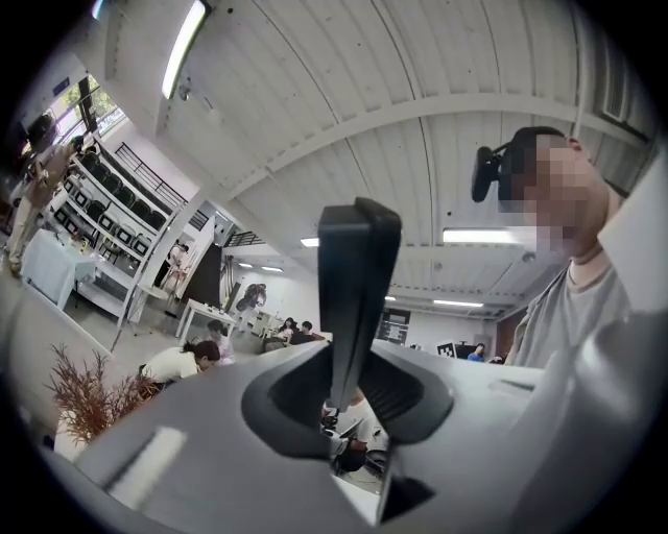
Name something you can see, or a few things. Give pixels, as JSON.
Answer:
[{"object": "handset", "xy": [359, 278]}]

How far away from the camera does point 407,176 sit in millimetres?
1517

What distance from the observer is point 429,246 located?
2.367 m

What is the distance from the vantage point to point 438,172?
52.34 inches

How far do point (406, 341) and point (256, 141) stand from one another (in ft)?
20.492

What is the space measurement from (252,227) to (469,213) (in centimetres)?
394.1

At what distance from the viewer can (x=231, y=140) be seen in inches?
62.11

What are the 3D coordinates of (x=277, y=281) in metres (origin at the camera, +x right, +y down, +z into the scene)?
(-2.071, 0.540, 5.285)

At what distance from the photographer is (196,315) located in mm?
2157

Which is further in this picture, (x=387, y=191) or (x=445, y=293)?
(x=445, y=293)

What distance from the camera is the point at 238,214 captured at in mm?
2957

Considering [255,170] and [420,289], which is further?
[420,289]

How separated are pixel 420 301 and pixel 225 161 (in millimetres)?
5628

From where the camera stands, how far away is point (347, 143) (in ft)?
4.558

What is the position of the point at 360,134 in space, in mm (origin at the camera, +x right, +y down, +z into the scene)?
(234, -1287, 1266)

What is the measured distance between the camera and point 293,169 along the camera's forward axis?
6.137 ft

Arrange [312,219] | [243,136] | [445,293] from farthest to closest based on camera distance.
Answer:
1. [445,293]
2. [312,219]
3. [243,136]

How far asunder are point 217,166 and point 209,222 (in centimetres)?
574.5
